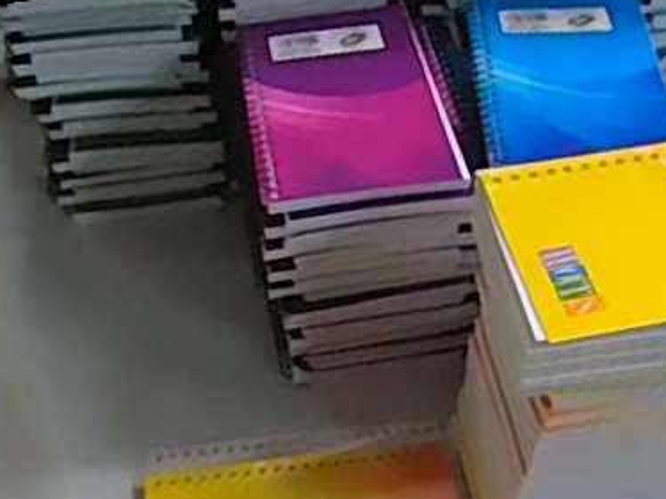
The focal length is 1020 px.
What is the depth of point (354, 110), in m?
0.435
